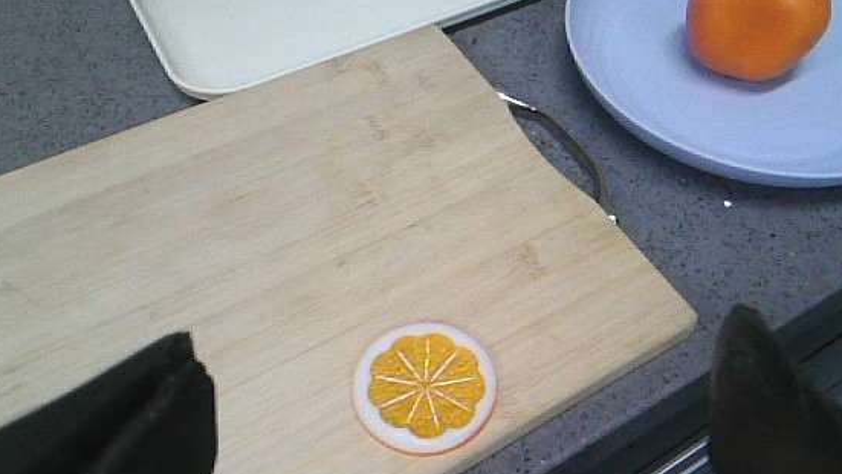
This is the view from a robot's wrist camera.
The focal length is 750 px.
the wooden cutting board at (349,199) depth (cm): 36.6
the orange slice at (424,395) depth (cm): 30.2
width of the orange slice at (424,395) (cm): 5.8
